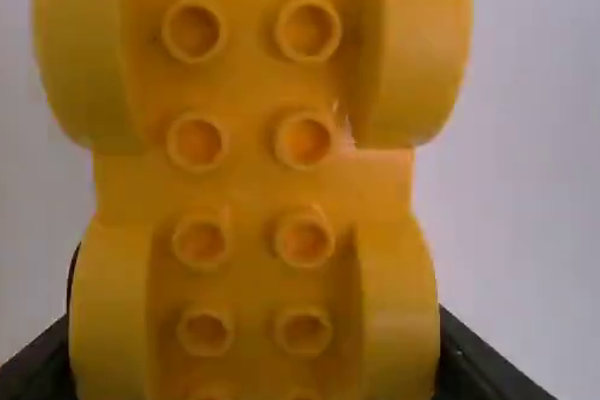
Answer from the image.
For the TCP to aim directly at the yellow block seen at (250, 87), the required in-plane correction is 0.001 meters to the left and 0.050 meters up.
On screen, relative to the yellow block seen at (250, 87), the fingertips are lower.
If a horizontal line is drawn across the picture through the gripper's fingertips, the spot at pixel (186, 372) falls below it.
